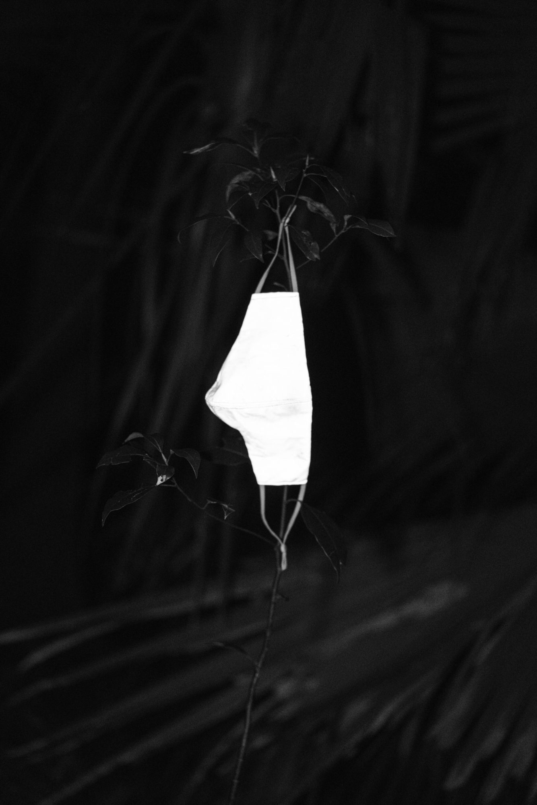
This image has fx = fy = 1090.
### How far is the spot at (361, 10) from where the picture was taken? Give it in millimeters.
About 1410 mm.

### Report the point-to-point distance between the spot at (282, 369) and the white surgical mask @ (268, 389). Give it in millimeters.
About 23 mm.

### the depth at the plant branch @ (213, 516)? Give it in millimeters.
About 1096 mm.

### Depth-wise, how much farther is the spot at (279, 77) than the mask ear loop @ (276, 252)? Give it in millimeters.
About 362 mm.

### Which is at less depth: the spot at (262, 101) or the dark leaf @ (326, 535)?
The dark leaf @ (326, 535).

